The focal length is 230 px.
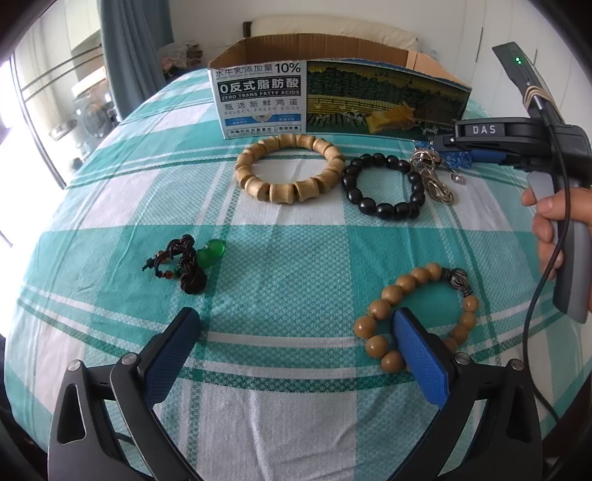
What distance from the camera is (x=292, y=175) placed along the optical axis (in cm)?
17.3

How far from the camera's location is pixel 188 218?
0.495 feet

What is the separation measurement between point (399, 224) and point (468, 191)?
0.104m

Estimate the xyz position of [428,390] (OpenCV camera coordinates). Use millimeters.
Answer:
(50, 54, 61)

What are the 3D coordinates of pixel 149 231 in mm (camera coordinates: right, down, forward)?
(-107, -10, 144)

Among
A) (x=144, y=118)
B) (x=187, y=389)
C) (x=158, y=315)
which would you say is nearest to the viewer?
(x=187, y=389)

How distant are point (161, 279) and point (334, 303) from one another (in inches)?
4.09

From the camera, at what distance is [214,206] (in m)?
0.156

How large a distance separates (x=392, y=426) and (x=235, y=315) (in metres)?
0.099

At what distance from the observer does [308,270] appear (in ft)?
0.417

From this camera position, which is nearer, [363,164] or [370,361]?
[370,361]

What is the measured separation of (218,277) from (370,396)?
0.337ft

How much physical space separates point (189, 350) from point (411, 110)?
0.874ft

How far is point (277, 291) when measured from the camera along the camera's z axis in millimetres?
120

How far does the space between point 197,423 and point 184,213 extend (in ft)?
0.449

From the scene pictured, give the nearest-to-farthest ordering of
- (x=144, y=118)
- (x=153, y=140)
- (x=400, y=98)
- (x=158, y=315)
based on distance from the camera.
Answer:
1. (x=158, y=315)
2. (x=400, y=98)
3. (x=153, y=140)
4. (x=144, y=118)

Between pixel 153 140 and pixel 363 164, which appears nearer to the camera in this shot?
pixel 363 164

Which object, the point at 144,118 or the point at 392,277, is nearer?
the point at 392,277

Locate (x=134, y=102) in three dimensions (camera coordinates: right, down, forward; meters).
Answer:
(-1.127, -1.009, 1.085)

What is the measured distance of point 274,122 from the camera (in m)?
0.200

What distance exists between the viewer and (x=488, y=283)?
0.115 metres

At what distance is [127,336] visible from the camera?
0.101 metres

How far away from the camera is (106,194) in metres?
0.175

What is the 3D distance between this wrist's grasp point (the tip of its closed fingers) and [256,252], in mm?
38

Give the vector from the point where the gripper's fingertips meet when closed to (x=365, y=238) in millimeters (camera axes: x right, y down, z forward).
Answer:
(45, -39, 7)

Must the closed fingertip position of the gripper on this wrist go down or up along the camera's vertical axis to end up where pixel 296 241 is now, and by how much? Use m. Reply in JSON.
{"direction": "up", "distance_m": 0.037}

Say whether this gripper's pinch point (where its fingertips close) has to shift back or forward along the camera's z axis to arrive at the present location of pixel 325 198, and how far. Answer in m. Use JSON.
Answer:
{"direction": "forward", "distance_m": 0.028}
